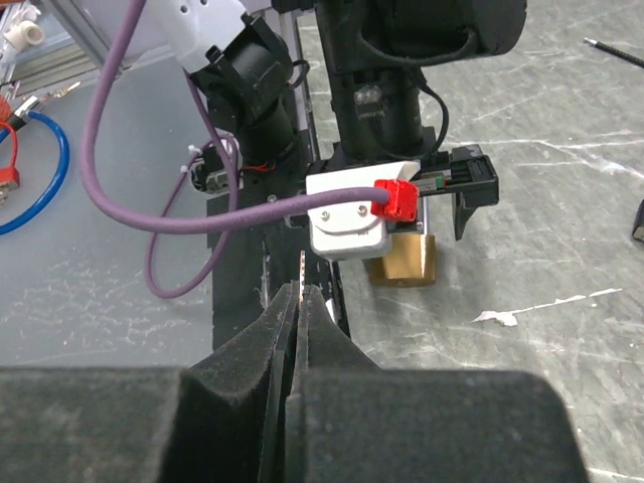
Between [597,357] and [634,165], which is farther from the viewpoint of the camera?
[634,165]

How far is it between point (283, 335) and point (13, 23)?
3.476 ft

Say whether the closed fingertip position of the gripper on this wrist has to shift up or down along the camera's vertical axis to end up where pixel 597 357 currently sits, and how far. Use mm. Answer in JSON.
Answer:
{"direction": "down", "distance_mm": 68}

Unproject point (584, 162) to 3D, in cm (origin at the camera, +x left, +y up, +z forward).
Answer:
(-24.3, 7.3, 40.4)

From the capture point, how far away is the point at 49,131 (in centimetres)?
64.7

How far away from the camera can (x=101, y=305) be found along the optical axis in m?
0.460

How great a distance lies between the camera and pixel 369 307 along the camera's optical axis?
387 mm

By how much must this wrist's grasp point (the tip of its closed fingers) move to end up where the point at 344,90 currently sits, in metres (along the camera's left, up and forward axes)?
(-0.022, 0.114, 0.128)

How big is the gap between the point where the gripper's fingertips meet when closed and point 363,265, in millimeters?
264

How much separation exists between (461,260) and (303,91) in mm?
299

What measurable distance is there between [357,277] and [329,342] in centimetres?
31.5

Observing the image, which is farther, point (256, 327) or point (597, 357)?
point (597, 357)

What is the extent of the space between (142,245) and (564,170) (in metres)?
0.440

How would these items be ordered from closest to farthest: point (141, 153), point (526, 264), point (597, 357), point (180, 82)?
point (597, 357) < point (526, 264) < point (141, 153) < point (180, 82)

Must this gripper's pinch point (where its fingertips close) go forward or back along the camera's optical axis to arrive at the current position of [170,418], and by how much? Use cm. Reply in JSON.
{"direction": "back", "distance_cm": 11.7}

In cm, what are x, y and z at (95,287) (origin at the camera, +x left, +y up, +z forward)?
(24.9, -5.0, 47.5)

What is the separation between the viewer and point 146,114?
608 mm

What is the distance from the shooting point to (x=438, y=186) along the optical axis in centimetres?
26.9

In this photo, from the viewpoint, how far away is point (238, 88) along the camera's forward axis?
37.8 cm

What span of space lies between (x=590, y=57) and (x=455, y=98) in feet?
0.477

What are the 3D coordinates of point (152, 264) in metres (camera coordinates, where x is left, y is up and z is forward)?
(0.183, -0.024, 0.470)

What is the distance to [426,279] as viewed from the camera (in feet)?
1.221

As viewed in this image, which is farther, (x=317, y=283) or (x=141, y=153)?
(x=141, y=153)

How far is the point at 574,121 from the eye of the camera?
43.0 centimetres

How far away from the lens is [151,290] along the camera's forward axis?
448 mm

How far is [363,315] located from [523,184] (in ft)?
0.638

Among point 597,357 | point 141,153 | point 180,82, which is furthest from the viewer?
point 180,82
